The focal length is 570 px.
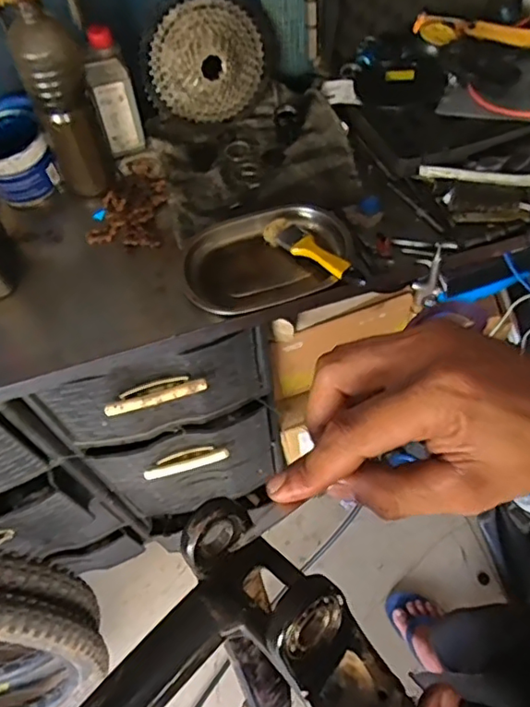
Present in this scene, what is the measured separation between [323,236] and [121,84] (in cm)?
34.4

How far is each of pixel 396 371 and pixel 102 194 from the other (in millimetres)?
673

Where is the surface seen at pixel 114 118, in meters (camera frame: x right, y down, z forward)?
(-0.217, -0.337, 0.813)

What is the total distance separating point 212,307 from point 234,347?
3.75 inches

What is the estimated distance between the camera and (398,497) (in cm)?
25.0

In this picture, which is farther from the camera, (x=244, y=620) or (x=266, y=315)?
(x=266, y=315)

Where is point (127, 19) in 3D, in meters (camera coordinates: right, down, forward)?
(-0.186, -0.453, 0.769)

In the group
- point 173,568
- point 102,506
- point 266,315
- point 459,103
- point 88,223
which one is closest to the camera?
point 266,315

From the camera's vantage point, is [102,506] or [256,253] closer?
[256,253]

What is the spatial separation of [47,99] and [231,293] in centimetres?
32.6

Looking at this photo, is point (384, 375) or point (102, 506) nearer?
point (384, 375)

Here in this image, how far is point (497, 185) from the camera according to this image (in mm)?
750

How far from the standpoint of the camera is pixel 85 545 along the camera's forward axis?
48.49 inches

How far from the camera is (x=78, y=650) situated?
936 millimetres

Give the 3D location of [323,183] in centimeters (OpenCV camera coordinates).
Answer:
(8.3, -24.2, 80.6)

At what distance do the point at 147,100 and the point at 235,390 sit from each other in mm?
459

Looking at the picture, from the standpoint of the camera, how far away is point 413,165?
2.455ft

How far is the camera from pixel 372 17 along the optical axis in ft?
2.812

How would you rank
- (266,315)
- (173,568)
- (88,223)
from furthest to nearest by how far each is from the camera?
(173,568) > (88,223) > (266,315)

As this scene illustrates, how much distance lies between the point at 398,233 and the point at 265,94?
1.083 feet

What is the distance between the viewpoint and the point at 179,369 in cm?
77.3

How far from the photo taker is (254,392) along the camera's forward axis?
901 millimetres

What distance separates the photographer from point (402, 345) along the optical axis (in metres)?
0.257
